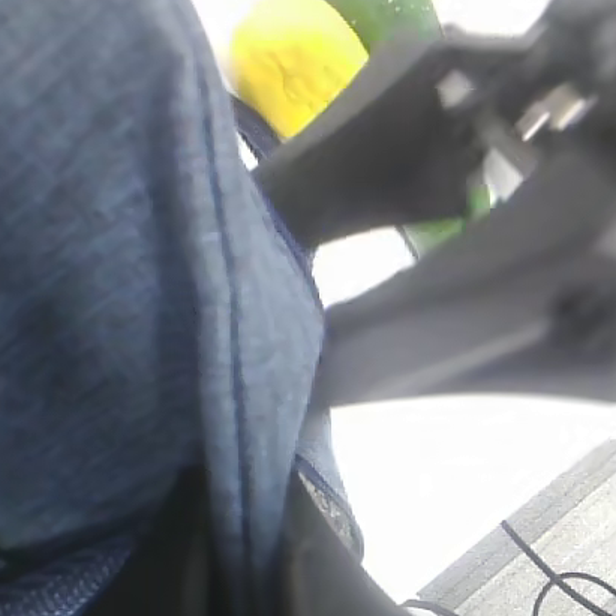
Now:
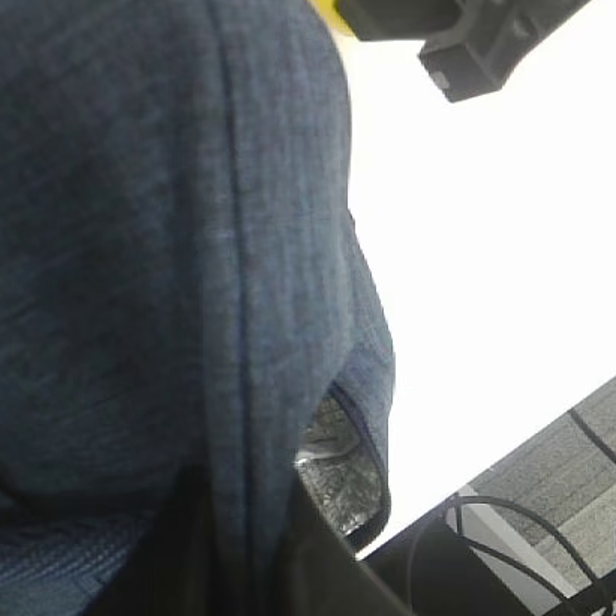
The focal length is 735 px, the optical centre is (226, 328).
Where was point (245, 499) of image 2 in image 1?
moved
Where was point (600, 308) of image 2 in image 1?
[530, 420]
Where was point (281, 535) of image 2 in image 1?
on the gripper
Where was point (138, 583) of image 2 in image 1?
on the gripper
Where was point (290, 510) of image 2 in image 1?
on the gripper
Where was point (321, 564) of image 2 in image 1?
on the gripper
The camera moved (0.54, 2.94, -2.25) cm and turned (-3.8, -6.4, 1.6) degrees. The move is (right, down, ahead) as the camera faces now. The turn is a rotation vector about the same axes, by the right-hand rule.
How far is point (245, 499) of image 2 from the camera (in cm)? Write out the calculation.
Same point in image 1: it moved, so can't triangulate
Depth by eye ≈ 9.7 cm
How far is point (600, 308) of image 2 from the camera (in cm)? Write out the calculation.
Same point in image 1: (530, 420)
Lens distortion: small
With the camera's turn undone = (530, 420) rotated by (3.8, 6.4, -1.6) degrees = (631, 364)
Parallax in y = 364 - 308 = 56 px
Pixels from centre = 364 - 328 = 36 px
Depth = (focal length × move down - pixels from centre × move ahead) / parallax = (735 × 2.94 - 36 × (-2.25)) / 56 = (2160.9 - (-81)) / 56 = 2241.9 / 56 = 40.0 cm
